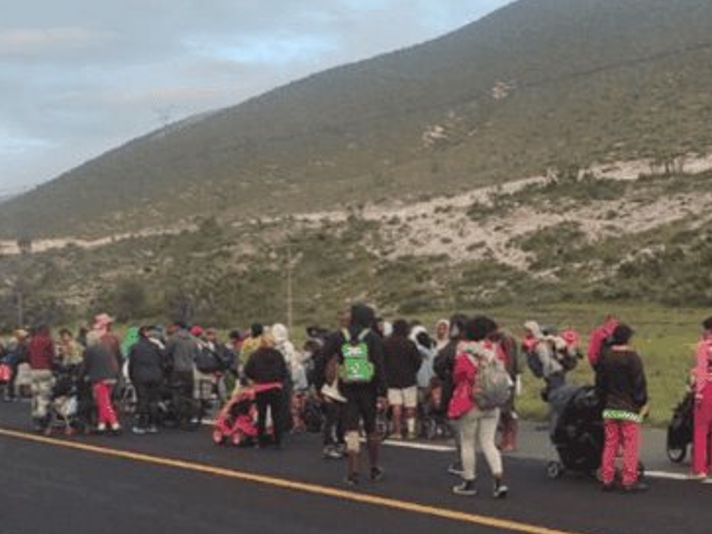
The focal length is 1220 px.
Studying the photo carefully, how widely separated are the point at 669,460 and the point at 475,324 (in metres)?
4.06

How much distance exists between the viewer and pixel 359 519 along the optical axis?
1109 centimetres

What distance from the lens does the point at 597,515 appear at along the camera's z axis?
10.8 m

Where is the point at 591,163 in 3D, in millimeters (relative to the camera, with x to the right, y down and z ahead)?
(14108, -6203, 72943)

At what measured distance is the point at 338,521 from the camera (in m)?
11.0

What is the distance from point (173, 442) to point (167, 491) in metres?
5.71

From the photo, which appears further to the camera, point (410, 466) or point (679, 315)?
point (679, 315)

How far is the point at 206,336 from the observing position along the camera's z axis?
24.7m

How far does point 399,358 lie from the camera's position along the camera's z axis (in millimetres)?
16566

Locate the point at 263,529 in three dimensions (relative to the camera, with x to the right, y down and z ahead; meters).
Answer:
(-0.81, 2.30, 10.73)

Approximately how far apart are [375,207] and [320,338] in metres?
57.9

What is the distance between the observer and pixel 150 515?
38.8 ft

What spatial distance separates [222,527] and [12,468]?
6.30 m

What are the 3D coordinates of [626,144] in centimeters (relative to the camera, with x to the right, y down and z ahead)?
(1682, -766, 7547)

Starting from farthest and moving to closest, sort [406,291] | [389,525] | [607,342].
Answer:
[406,291] → [607,342] → [389,525]

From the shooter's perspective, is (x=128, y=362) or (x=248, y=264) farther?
(x=248, y=264)

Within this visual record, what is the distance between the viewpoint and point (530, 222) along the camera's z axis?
211ft

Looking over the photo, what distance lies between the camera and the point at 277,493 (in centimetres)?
1298

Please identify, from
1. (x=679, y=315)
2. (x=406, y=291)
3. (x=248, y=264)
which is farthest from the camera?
(x=248, y=264)

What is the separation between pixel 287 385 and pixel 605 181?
162 ft

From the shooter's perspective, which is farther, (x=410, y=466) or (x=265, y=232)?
(x=265, y=232)

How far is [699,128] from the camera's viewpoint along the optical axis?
240 feet

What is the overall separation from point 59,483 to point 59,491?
71 cm
